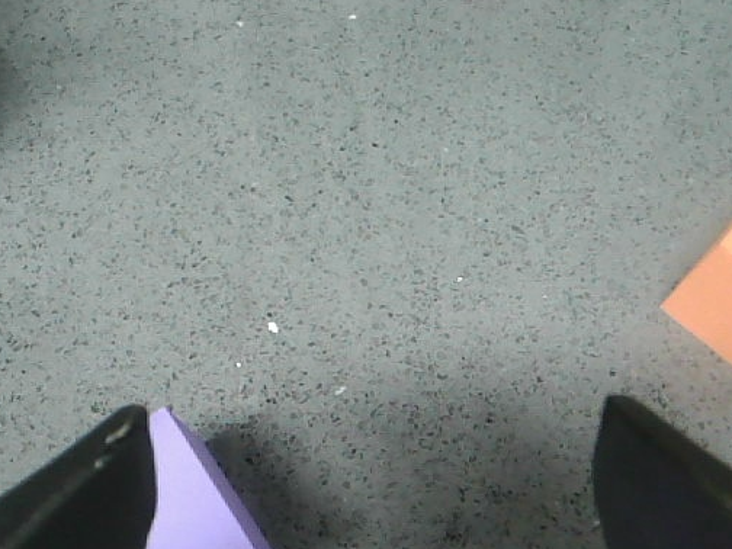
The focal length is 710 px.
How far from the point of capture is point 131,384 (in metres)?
0.295

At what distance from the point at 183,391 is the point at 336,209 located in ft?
0.340

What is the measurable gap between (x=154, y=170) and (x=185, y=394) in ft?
0.358

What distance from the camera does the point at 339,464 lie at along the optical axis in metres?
0.282

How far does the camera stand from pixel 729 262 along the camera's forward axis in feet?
0.838

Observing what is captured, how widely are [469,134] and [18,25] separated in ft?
0.783

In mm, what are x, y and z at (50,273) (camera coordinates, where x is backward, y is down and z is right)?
(-315, 0, -137)

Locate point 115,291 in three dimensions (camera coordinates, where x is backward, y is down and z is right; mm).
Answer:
(-311, 7, -108)

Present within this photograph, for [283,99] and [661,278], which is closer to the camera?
[661,278]

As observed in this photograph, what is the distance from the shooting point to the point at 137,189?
33.2 cm

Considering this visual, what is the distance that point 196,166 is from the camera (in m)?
0.337

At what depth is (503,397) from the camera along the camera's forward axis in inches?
11.53

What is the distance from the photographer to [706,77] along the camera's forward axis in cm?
35.9

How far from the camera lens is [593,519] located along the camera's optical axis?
0.901ft

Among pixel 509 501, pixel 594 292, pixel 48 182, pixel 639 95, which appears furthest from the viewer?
pixel 639 95

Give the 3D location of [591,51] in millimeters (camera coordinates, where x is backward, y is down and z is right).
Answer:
(-365, -114, 116)

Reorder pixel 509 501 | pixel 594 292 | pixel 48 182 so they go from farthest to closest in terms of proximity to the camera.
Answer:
pixel 48 182, pixel 594 292, pixel 509 501

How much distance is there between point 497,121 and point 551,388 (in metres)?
0.133

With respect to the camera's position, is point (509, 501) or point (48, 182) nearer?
point (509, 501)

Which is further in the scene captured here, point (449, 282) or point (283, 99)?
point (283, 99)

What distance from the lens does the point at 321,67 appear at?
1.182ft

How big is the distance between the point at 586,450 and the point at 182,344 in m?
0.170
